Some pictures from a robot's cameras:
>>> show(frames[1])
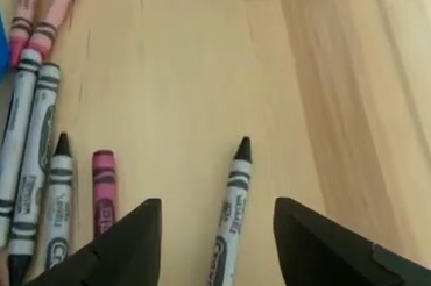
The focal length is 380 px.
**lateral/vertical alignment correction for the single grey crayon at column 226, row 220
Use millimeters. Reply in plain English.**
The in-plane displacement between the gripper axis and the single grey crayon at column 226, row 220 amounts to 5mm right and 20mm down.

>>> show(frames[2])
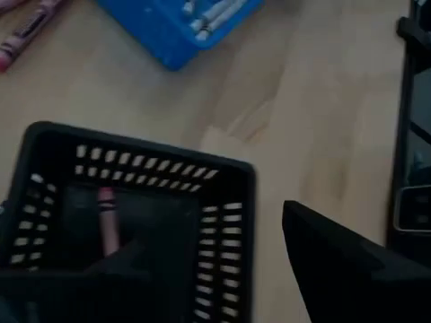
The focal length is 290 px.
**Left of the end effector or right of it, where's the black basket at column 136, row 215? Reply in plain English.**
In this image, the black basket at column 136, row 215 sits on the gripper's left.

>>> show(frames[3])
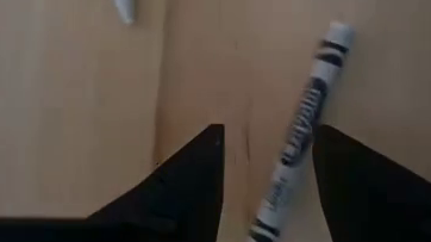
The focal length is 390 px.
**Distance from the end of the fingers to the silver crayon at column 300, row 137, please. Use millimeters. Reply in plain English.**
The Euclidean distance from the gripper fingertips to the silver crayon at column 300, row 137 is 16mm.

